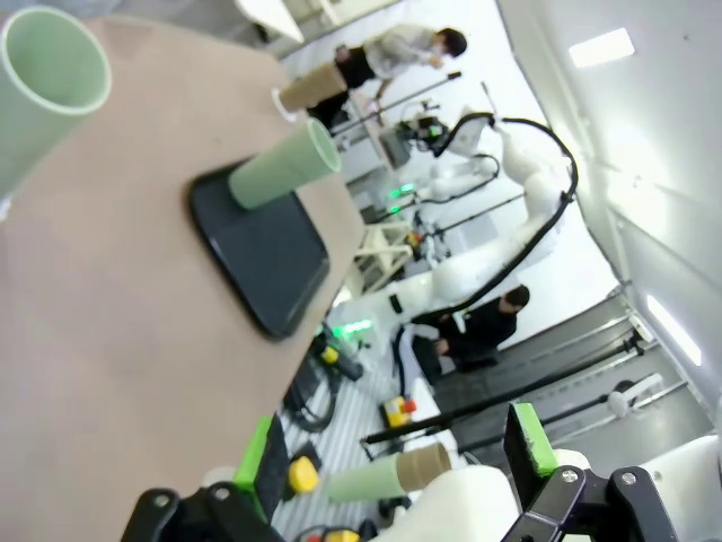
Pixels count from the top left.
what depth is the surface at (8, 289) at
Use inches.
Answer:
About 9.1 inches
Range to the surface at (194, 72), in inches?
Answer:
About 24.1 inches
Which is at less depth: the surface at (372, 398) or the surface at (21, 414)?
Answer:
The surface at (21, 414)
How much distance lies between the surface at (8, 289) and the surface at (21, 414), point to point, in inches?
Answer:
About 3.8 inches
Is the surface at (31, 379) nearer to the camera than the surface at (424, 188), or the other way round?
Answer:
The surface at (31, 379)
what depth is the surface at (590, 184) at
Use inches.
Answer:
About 160.7 inches
